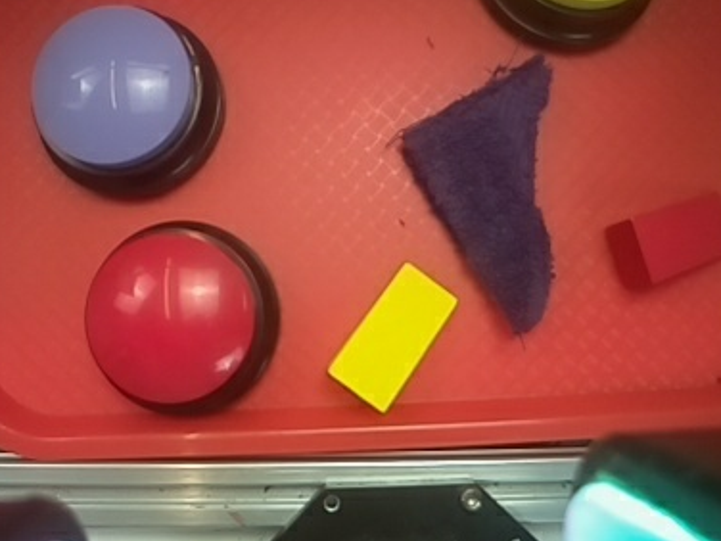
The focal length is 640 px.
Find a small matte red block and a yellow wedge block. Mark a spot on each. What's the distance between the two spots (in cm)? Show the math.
Small matte red block: pixel (672, 240), depth ≈ 28.3 cm
Yellow wedge block: pixel (394, 336), depth ≈ 27.9 cm
Offset across the image ≈ 13.4 cm
Depth offset = 28.3 - 27.9 = 0.4 cm
Total distance = √(offset across the image² + depth offset²) = √(13.4² + 0.4²) = 13.4 cm
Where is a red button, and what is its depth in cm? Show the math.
Pixel: (173, 313)
Edge pixels: (109, 380), (234, 255)
Apparent size = √((234 - 109)² + (380 - 255)²) = 177 px
Physical size ≈ 7.4 cm
Depth = focal length × physical size / apparent size = 640 × 7.4 / 177 = 26.8 cm
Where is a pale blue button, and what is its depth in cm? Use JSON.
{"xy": [117, 85], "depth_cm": 26.7}
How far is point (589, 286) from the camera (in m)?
0.296
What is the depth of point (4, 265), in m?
0.295
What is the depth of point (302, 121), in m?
0.299
